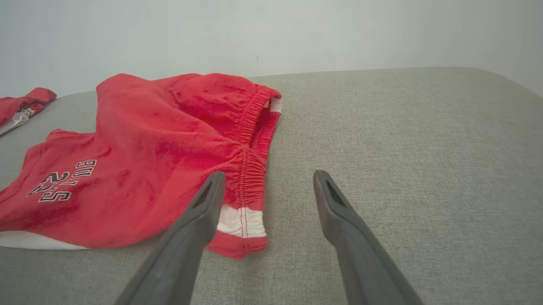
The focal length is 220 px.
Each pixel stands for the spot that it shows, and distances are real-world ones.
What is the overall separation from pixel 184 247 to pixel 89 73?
90.3 centimetres

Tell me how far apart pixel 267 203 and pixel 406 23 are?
0.560 metres

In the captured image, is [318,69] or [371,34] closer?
[371,34]

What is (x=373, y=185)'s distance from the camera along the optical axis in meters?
0.191

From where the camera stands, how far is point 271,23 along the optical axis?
22.22 inches

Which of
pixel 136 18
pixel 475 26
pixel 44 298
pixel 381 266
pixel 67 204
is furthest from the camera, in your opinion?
pixel 136 18

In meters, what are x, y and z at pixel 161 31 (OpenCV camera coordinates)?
(-0.293, -0.321, 0.618)

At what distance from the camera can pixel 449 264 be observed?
13.6 centimetres

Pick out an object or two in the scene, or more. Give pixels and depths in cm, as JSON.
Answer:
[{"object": "elastic waistband", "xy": [254, 128], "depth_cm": 25.4}]

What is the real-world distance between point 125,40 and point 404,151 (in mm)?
759

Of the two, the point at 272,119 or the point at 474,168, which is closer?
the point at 474,168

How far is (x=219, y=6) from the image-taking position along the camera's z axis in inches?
22.15

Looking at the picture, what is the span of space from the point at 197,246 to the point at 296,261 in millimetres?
100

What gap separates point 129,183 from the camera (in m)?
0.214

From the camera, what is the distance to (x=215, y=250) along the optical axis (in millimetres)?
160

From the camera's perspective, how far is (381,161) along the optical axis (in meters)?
0.209

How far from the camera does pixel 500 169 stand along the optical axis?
18.3 cm

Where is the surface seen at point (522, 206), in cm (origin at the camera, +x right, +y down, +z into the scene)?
(19.3, 4.1, 15.4)
